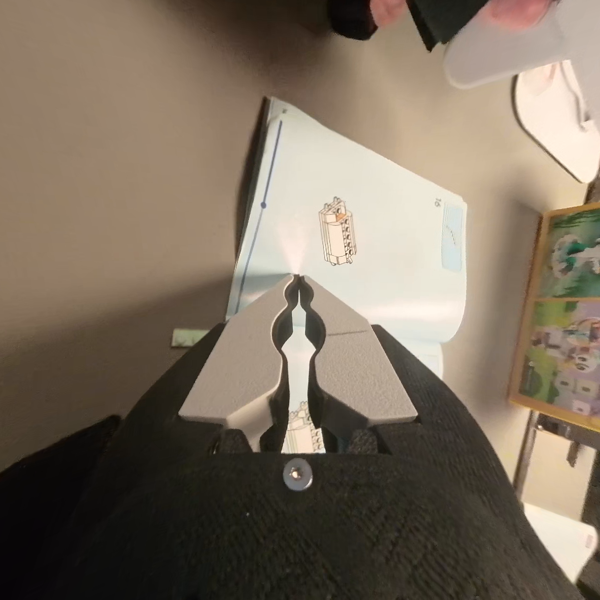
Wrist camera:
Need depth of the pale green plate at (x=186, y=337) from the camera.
13.3 centimetres from the camera.
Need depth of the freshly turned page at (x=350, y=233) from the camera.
16.7 centimetres from the camera.
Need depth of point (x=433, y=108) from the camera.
19.3 centimetres from the camera.
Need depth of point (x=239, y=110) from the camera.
13.8 centimetres from the camera.
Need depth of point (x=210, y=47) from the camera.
13.1 centimetres from the camera.
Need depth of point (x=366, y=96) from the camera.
16.9 centimetres from the camera.
